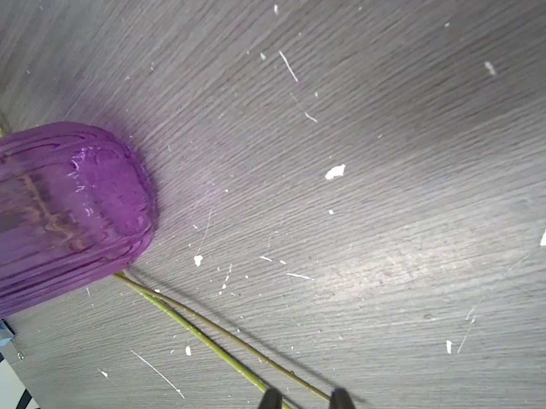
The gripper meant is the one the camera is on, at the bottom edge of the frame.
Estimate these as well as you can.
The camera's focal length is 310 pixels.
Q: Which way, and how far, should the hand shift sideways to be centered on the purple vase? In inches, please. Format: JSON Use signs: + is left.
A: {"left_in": 6.7}
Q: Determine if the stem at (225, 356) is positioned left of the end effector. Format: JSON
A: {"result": true}
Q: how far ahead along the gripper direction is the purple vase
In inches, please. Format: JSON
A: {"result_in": 4.1}
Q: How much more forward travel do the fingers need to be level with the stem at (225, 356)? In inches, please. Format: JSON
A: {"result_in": 5.4}
